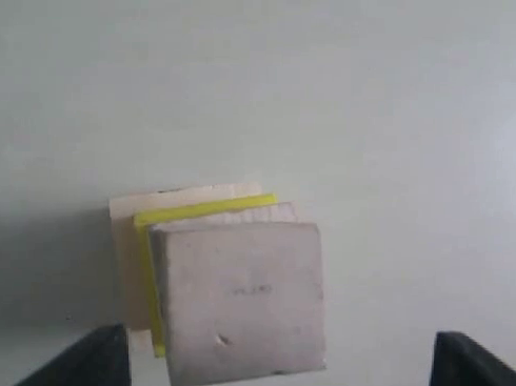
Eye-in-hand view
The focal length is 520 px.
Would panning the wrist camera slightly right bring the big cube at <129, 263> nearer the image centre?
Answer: no
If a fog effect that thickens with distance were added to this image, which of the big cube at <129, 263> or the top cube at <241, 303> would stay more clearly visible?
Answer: the top cube
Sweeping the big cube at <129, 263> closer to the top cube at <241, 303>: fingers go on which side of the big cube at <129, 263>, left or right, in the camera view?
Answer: left
